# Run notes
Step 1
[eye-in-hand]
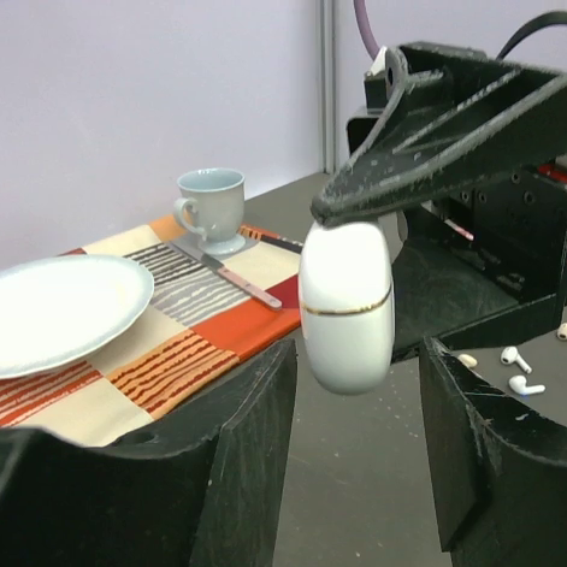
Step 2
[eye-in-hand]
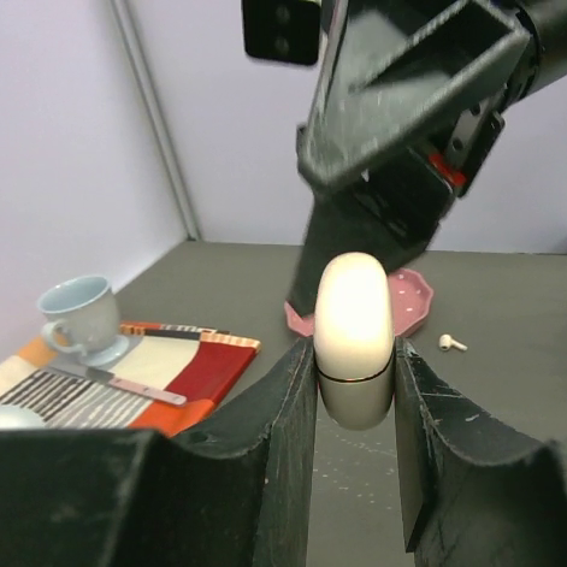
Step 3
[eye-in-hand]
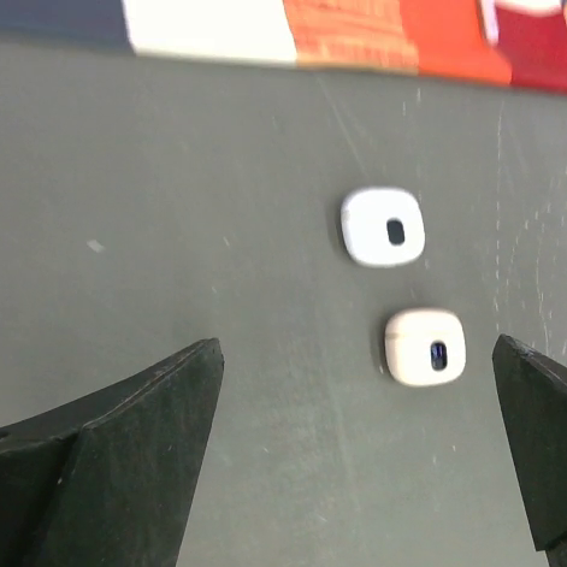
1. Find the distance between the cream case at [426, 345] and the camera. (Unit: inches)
~10.9 in
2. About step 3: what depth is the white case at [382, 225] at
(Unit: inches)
~10.9 in
